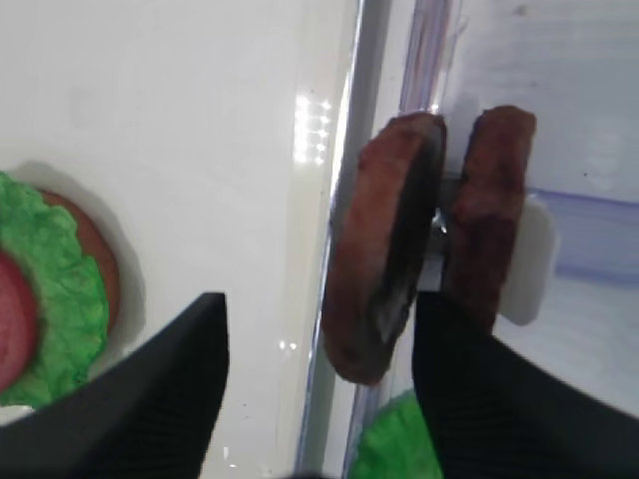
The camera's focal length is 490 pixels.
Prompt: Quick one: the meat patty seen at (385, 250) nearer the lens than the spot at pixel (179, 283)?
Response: Yep

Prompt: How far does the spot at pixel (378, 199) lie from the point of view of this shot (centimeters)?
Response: 11.8 centimeters

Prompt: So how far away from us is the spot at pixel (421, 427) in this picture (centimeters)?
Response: 21.2 centimeters

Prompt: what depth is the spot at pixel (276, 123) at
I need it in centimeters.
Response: 20.8 centimeters

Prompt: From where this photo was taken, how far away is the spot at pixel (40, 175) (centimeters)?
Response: 23.8 centimeters

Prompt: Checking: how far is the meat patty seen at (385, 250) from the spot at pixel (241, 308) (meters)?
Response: 0.133 meters

